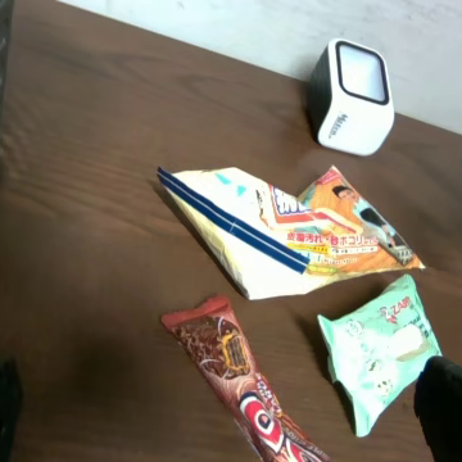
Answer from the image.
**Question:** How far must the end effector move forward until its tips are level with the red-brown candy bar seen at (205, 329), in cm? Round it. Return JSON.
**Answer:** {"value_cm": 15}

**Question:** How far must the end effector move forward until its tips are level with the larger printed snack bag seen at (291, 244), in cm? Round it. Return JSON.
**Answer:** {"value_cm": 20}

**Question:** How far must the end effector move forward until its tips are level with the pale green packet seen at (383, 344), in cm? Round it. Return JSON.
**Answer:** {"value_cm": 16}

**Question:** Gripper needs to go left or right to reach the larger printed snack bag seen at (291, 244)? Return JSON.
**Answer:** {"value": "right"}

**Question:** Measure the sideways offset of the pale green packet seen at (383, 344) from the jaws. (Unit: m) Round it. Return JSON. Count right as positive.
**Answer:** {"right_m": 0.12}

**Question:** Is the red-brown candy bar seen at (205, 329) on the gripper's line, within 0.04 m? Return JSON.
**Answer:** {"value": false}

